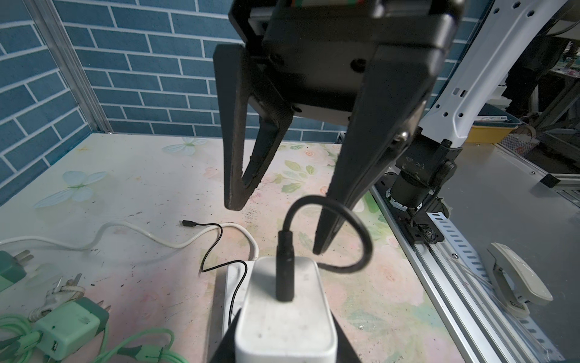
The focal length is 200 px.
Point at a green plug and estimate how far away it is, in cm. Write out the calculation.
Pixel: (77, 320)
Opposite edges: (57, 307), (82, 345)
Span in the image = √((82 − 57)² + (345 − 307)²) = 45 px
True span ≈ 4.7 cm
Depth = focal length × true span / span in the image = 200 × 4.7 / 45 = 20.9 cm
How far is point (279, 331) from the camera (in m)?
0.064
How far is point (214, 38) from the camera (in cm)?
49.1
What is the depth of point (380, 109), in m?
0.072
